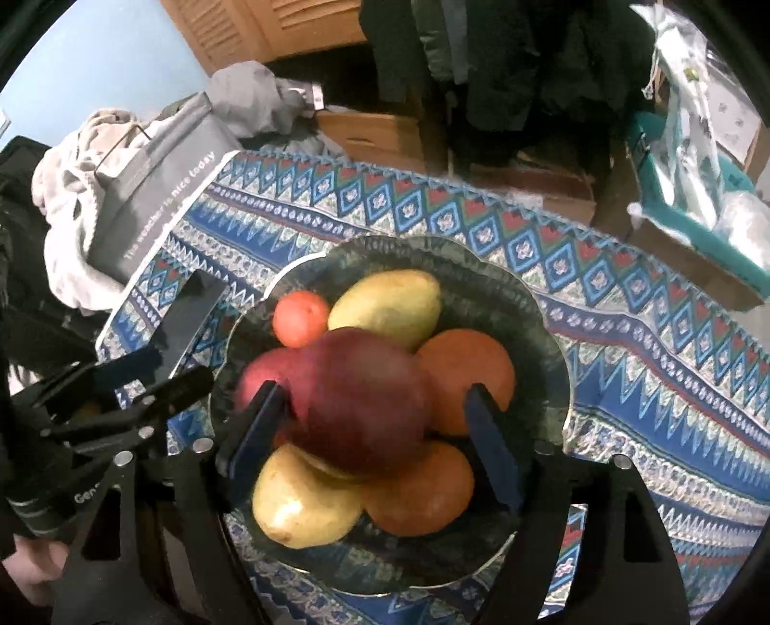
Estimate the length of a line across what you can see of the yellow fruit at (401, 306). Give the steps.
Physical size ≈ 6.3 cm
Edges: (345, 292), (438, 316)
Size in the image = √((438 - 345)² + (316 - 292)²) = 96 px
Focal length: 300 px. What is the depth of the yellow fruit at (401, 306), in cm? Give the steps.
Depth = focal length × physical size / size in the image = 300 × 6.3 / 96 = 19.7 cm
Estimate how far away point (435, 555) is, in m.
0.144
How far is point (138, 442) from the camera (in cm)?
7.5
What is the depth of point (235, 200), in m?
0.357
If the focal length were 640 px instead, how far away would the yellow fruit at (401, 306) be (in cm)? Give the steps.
Depth = focal length × physical size / size in the image = 640 × 6.3 / 96 = 42.0 cm
